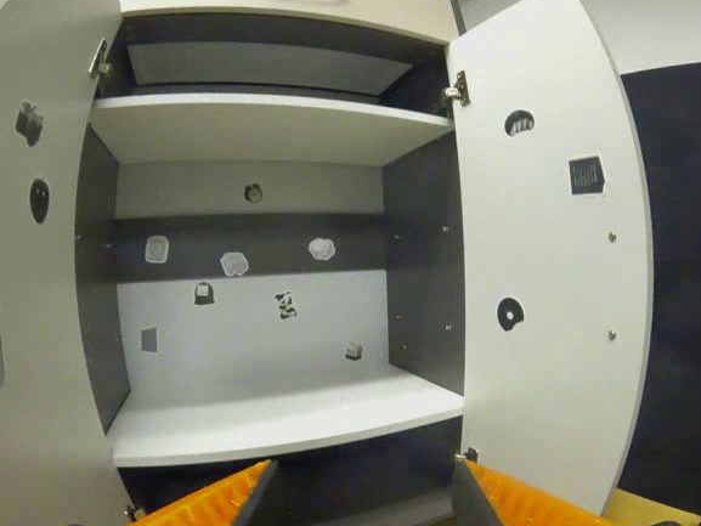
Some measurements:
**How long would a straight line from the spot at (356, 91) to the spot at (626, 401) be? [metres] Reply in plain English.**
Approximately 0.744 m.

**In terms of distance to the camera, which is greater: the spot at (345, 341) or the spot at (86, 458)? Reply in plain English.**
That's the spot at (345, 341).

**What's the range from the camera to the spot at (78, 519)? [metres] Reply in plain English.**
It's about 0.178 m away.

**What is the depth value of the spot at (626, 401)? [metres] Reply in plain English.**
Depth: 0.246 m.

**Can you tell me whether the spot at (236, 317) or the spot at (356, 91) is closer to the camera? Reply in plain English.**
The spot at (236, 317) is closest.

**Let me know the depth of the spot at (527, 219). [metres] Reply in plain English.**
It's roughly 0.370 m from the lens.

